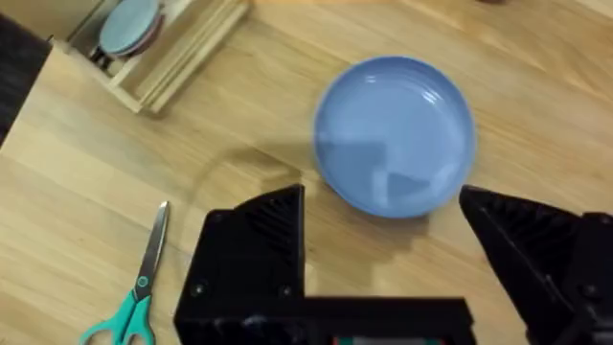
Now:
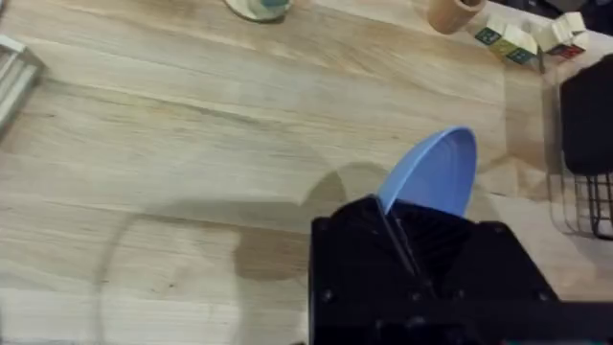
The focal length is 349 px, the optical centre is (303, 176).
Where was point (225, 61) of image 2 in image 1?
[426, 37]
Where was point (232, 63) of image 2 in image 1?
[432, 41]
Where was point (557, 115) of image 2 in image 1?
out of view
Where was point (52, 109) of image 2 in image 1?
[252, 49]
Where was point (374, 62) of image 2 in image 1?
[603, 77]
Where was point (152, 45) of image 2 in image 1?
[358, 4]
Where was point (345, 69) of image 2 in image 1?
[562, 77]
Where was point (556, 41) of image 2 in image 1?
out of view
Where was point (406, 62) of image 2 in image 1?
out of view
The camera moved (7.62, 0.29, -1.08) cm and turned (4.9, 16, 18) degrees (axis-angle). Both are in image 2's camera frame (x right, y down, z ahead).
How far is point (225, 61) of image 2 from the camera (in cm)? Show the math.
Same point in image 1: (426, 37)
Lens distortion: small
With the camera's turn undone = (426, 37) rotated by (-4.9, -16, -18) degrees = (283, 61)
Shift in x = 283 - 225 = 58 px
Pixels from centre = 283 - 303 = -20 px
Depth = (focal length × move right - pixels from centre × move ahead) / shift = (349 × 7.62 - (-20) × (-1.08)) / 58 = (2659.38 - 21.6) / 58 = 2637.78 / 58 = 45.5 cm
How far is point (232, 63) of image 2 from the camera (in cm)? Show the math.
Same point in image 1: (432, 41)
Lens distortion: small
With the camera's turn undone = (432, 41) rotated by (-4.9, -16, -18) degrees = (289, 63)
Shift in x = 289 - 232 = 57 px
Pixels from centre = 289 - 303 = -14 px
Depth = (focal length × move right - pixels from centre × move ahead) / shift = (349 × 7.62 - (-14) × (-1.08)) / 57 = (2659.38 - 15.12) / 57 = 2644.26 / 57 = 46.4 cm
